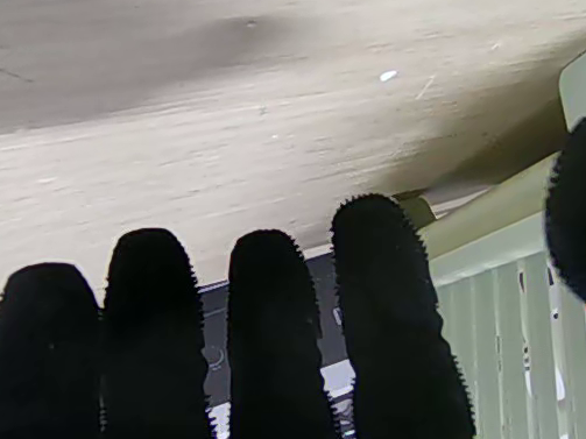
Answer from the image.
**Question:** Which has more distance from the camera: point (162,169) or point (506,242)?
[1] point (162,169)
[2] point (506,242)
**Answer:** [2] point (506,242)

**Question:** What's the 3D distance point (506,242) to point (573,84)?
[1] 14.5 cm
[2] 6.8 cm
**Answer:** [2] 6.8 cm

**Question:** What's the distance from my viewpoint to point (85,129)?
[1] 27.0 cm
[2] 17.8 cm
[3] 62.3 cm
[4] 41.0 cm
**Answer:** [2] 17.8 cm

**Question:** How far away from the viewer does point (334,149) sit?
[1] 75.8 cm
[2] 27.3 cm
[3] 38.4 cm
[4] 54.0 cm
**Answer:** [2] 27.3 cm

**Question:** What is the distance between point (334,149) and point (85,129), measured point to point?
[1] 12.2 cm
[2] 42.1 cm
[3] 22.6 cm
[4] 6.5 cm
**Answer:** [1] 12.2 cm

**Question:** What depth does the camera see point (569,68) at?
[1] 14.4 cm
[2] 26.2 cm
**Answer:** [2] 26.2 cm

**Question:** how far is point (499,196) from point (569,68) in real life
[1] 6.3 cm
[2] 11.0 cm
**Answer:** [1] 6.3 cm

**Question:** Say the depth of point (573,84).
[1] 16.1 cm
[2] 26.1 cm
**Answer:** [2] 26.1 cm

